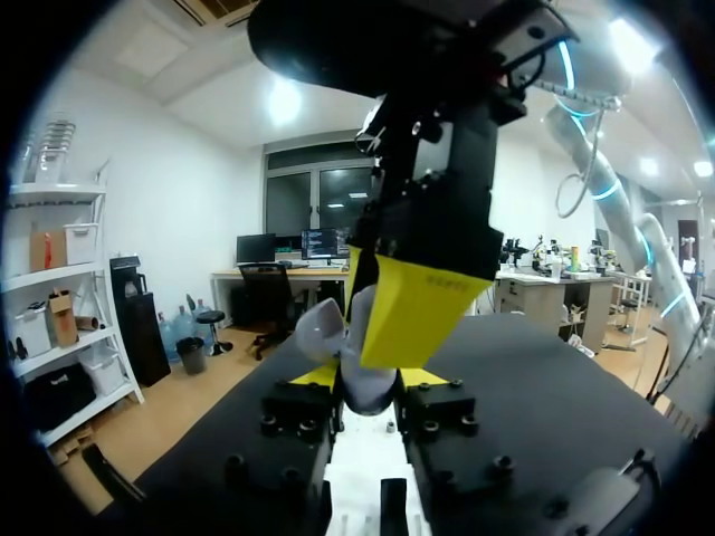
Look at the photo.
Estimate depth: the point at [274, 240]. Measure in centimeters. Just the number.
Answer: 260.3
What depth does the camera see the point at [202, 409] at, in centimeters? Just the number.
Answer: 104.6
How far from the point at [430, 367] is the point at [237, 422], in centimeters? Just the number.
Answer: 32.9
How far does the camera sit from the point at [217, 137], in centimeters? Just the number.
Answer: 215.2
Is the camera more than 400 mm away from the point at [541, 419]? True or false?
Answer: False.
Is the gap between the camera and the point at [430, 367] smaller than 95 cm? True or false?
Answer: True.
